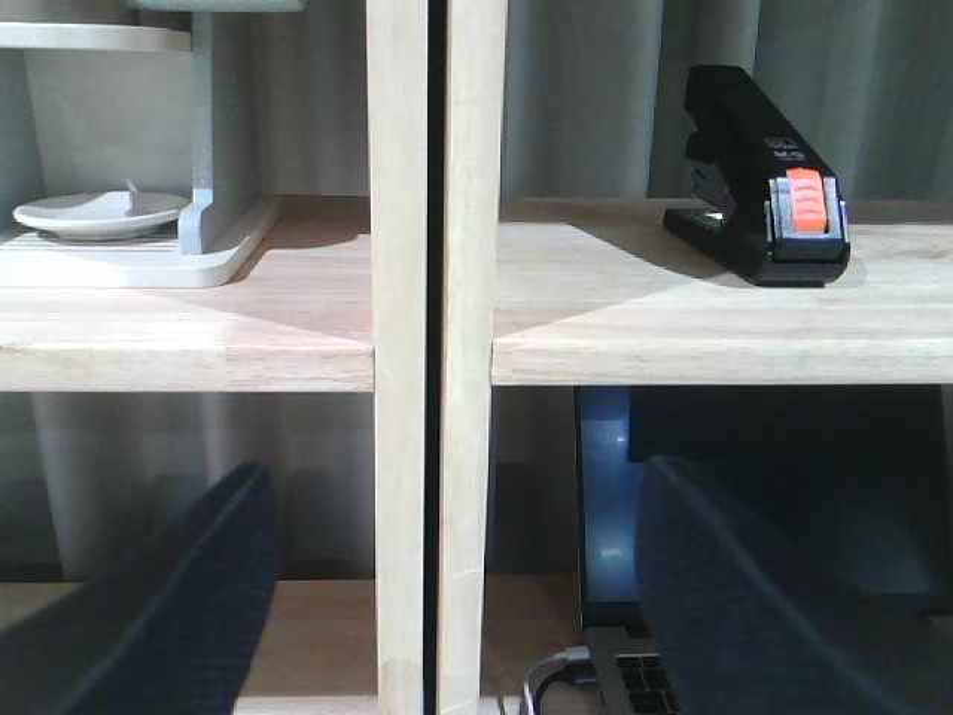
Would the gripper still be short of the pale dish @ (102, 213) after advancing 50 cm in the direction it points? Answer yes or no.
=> No
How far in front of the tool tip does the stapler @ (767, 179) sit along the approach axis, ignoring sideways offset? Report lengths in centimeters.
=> Approximately 23.2 cm
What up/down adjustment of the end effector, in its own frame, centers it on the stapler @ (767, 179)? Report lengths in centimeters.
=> 1.1 cm up
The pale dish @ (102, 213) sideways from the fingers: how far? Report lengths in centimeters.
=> 17.0 cm left
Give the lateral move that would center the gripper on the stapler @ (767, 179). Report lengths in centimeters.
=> 14.5 cm right
